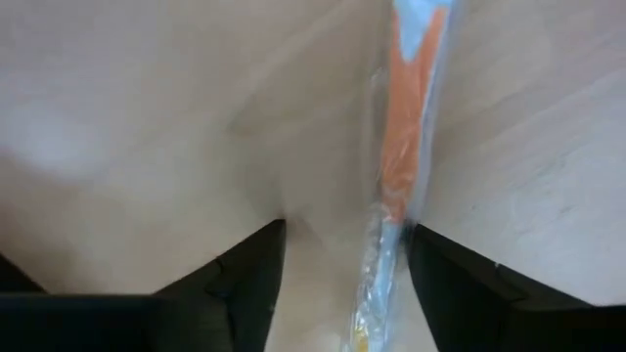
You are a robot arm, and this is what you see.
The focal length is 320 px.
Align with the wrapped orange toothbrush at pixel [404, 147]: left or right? Right
